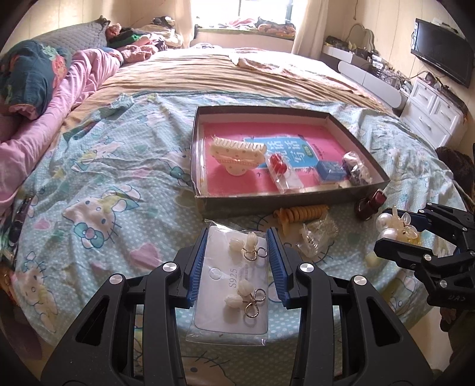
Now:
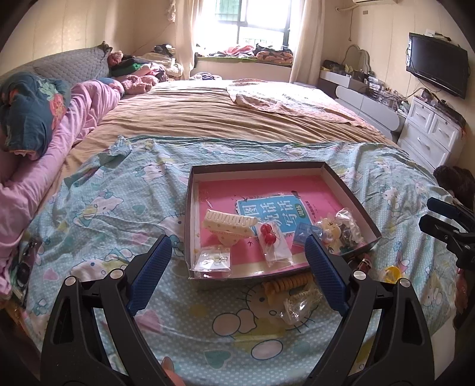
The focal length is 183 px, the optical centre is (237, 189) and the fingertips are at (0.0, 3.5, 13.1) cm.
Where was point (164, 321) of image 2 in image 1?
[164, 255]
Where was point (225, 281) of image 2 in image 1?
[235, 202]
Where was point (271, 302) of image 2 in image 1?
[286, 231]
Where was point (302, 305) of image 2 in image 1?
[320, 234]
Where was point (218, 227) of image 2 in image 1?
[226, 152]
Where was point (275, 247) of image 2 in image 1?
[286, 177]
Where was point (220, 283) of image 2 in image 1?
[229, 208]
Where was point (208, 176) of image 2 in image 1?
[214, 117]
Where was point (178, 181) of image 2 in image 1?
[183, 122]
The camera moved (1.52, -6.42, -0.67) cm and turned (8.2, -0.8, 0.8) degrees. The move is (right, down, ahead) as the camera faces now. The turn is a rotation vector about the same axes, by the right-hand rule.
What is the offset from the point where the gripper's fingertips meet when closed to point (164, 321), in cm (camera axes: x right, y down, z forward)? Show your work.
In image 1: (164, 255)
Lens distortion: too large to triangulate
Estimated depth: about 16.0 cm
Right of the camera: about -8.4 cm
Down from the camera: about 15.3 cm
Offset = (right, down, depth) - fingertips = (-8.4, 15.3, 16.0) - (0.0, 3.5, 13.1) = (-8.4, 11.8, 2.9) cm
Is that point where the fingertips would close? no
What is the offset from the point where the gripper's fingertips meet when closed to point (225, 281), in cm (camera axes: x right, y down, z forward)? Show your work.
In image 1: (235, 202)
Lens distortion: too large to triangulate
Estimated depth: about 18.5 cm
Right of the camera: about -1.3 cm
Down from the camera: about 10.2 cm
Offset = (right, down, depth) - fingertips = (-1.3, 10.2, 18.5) - (0.0, 3.5, 13.1) = (-1.3, 6.7, 5.4) cm
Is that point where the fingertips would close? no
